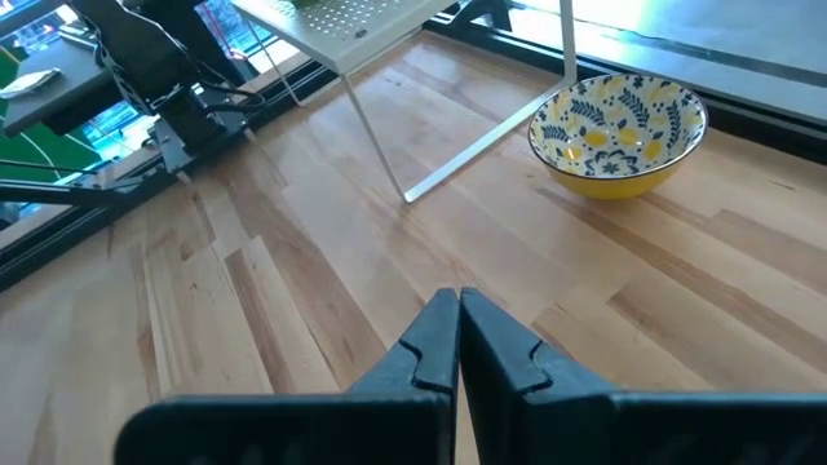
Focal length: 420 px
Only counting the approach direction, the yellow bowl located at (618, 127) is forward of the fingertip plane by 26 centimeters.
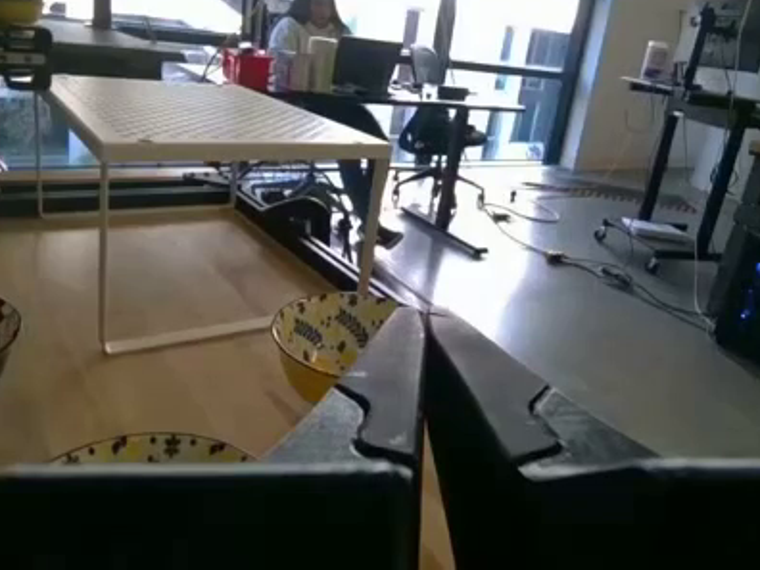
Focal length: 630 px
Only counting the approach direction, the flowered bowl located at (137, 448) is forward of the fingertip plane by 13 centimeters.
